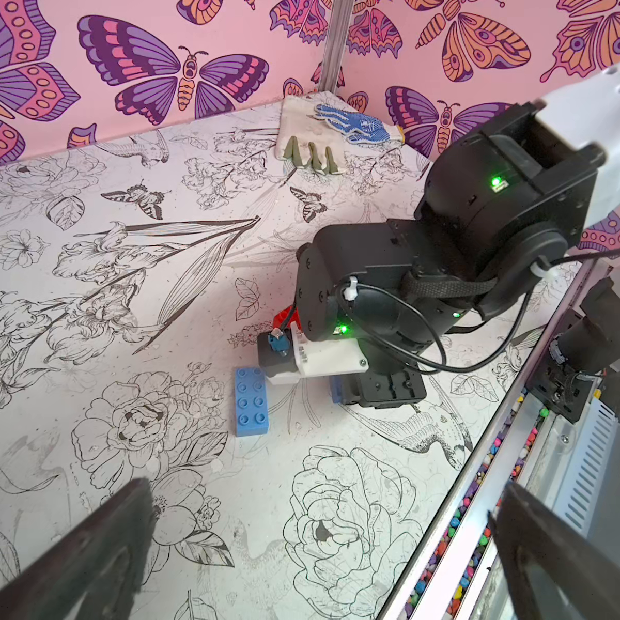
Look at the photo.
<question>Along the gripper's forward direction, how far do the fingertips have left to the longer blue brick? No need to be exact.</question>
<answer>roughly 0.21 m</answer>
<question>How far do the fingertips need to slide left or right to match up with the longer blue brick? No need to be exact.</question>
<answer>0.08 m left</answer>
